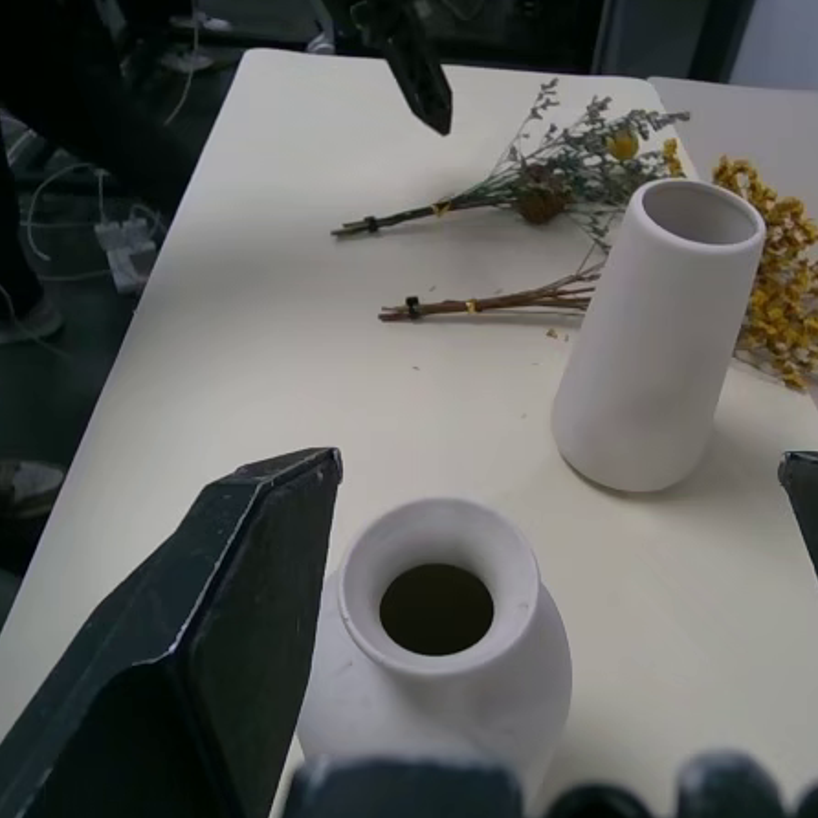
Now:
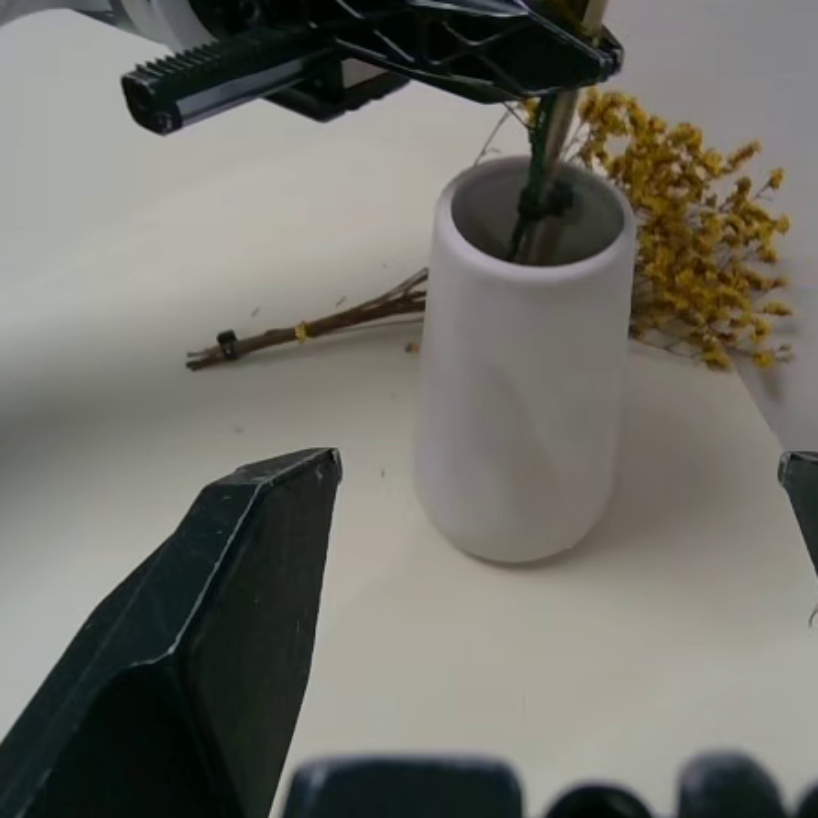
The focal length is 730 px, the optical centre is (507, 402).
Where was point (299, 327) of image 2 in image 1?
[470, 302]
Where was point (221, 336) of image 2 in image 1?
[408, 299]
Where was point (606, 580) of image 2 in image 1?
[690, 518]
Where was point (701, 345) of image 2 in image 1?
[782, 369]
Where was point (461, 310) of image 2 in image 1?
[634, 272]
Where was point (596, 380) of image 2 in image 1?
[718, 340]
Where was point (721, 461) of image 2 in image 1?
hidden
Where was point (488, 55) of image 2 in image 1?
moved
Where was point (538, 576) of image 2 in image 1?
[638, 505]
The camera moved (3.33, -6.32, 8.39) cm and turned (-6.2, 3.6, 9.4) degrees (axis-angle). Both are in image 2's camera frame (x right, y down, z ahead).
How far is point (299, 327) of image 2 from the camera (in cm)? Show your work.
In image 1: (470, 302)
Lens distortion: small
Corrected for the turn = (470, 302) rotated by (6.2, -3.6, -9.4) degrees = (400, 231)
Shift in x = 400 − 299 = 101 px
Pixels from centre = 400 − 507 = -107 px
Depth = (focal length × move right − pixels from centre × move ahead) / shift = (730 × 3.33 − (-107) × 8.39) / 101 = (2430.9 − (-897.73)) / 101 = 3328.63 / 101 = 33.0 cm
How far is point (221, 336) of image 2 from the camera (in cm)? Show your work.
In image 1: (408, 299)
Lens distortion: small
Corrected for the turn = (408, 299) rotated by (6.2, -3.6, -9.4) degrees = (336, 238)
Shift in x = 336 − 221 = 115 px
Pixels from centre = 336 − 507 = -171 px
Depth = (focal length × move right − pixels from centre × move ahead) / shift = (730 × 3.33 − (-171) × 8.39) / 115 = (2430.9 − (-1434.69)) / 115 = 3865.59 / 115 = 33.6 cm
